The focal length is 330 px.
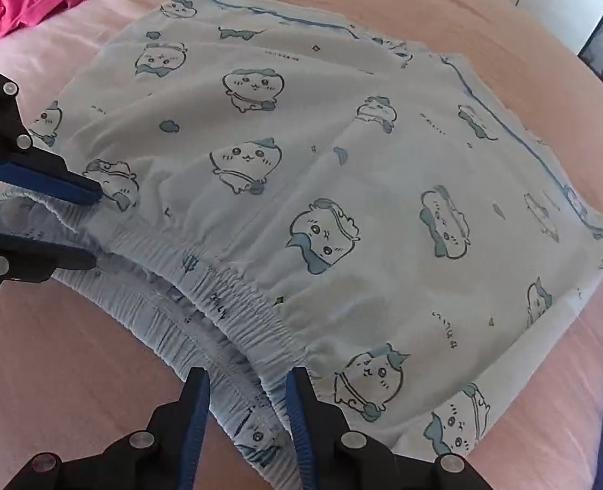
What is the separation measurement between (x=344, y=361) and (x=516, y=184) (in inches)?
7.89

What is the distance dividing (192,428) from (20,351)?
0.12 m

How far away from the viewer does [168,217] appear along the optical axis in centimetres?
15.8

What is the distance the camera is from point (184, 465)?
6.7cm

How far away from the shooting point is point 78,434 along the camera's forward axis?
0.11 meters

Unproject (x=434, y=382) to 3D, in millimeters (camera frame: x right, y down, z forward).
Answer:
(71, 68, 152)

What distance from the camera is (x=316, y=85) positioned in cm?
22.4

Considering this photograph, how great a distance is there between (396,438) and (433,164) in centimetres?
16.9

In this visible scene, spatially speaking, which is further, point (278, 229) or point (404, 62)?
point (404, 62)

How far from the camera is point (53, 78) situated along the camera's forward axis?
218mm

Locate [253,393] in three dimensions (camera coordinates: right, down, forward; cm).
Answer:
(-1.9, 6.3, 13.1)

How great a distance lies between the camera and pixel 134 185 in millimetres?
164

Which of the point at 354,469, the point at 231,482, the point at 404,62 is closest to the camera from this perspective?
the point at 354,469

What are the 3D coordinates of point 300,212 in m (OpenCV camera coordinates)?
(-0.001, -0.017, 0.175)

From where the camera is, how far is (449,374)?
0.15 meters

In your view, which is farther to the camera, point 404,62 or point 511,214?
point 404,62

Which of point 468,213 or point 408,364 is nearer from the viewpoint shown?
point 408,364

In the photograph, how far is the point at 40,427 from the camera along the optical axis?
0.11 meters

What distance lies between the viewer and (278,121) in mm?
207

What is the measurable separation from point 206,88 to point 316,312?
0.535ft

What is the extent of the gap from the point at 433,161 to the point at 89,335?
0.23 m

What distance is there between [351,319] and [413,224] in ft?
0.23

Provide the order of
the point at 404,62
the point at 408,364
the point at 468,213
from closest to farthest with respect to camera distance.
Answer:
the point at 408,364 → the point at 468,213 → the point at 404,62
